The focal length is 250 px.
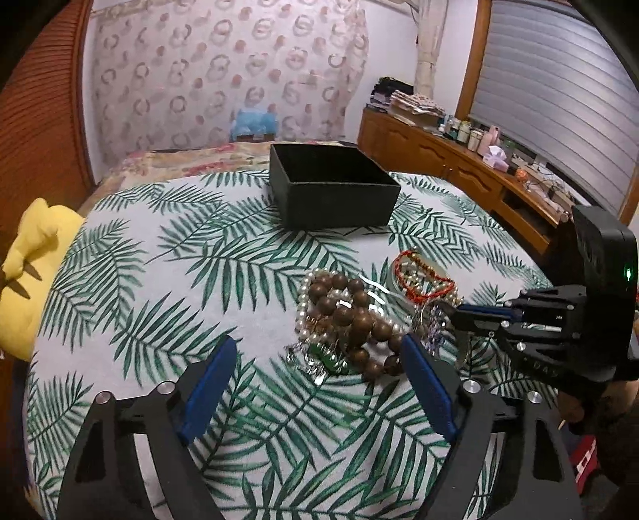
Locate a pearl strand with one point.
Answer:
(304, 296)

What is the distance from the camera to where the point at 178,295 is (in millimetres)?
179

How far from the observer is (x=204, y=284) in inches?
7.53

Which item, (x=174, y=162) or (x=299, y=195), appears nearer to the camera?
(x=299, y=195)

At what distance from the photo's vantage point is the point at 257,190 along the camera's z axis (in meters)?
0.311

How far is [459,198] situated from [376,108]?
6.374 feet

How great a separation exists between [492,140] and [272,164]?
5.137 ft

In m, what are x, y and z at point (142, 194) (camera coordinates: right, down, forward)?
(-0.258, -0.113, 0.278)

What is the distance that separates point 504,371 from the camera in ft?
0.549

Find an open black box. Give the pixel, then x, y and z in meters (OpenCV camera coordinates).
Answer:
(332, 188), at (0.012, -0.081, 0.229)

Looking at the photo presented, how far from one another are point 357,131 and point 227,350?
8.037 feet

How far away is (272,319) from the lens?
0.591 ft

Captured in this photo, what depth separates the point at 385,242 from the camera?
270mm

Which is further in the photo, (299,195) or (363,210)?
(363,210)

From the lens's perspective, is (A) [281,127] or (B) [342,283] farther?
(A) [281,127]

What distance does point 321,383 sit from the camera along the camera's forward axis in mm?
150

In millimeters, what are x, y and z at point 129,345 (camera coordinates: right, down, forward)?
(-143, 55, 138)

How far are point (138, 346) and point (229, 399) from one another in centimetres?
8.2

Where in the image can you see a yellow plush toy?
(28,280)

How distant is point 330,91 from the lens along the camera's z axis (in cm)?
169.2
